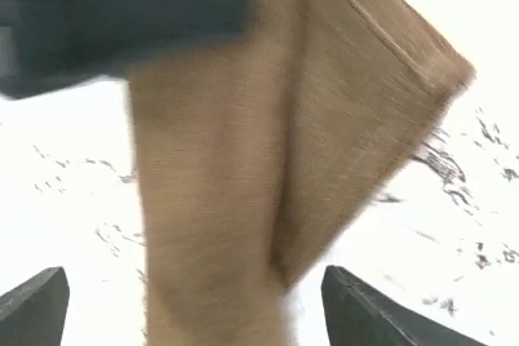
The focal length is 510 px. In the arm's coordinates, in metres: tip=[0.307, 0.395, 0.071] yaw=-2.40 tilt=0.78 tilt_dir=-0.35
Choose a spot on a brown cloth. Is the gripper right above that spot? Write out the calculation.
Brown cloth: pixel (271, 132)
Spot straight below the gripper: (239, 248)
Error right in the image ≈ 0.010 m
Error up in the image ≈ 0.041 m
Image right, in the arm's axes = (cos(yaw), sin(yaw)) = (cos(-2.40), sin(-2.40)) = (-0.737, -0.675)
Image up, in the arm's axes = (-sin(yaw), cos(yaw)) = (0.675, -0.737)
Move = error right × image right + error up × image up = 0.010 × (-0.737, -0.675) + 0.041 × (0.675, -0.737) = (0.020, -0.037) m
New position = tip + move = (0.307, 0.395) + (0.020, -0.037) = (0.327, 0.358) m
Distance to move = √(0.020² + (-0.037)²) = 0.042 m
Lined up (within 0.02 m)? 0.042 ≥ 0.02, so no
